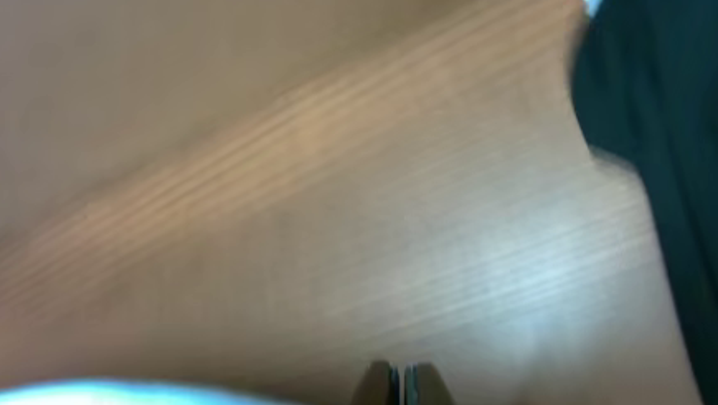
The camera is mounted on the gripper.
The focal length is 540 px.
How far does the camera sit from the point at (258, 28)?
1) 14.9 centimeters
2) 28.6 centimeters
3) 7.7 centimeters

2) 28.6 centimeters

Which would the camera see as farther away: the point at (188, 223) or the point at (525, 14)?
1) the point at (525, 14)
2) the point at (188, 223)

2) the point at (188, 223)

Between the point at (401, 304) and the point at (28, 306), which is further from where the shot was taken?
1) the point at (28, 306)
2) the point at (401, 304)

1) the point at (28, 306)

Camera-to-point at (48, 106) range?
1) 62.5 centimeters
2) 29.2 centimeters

2) 29.2 centimeters

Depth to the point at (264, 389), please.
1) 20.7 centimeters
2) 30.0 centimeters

2) 30.0 centimeters

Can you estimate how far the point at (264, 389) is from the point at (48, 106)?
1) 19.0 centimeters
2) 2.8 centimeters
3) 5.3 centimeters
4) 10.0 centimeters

1) 19.0 centimeters

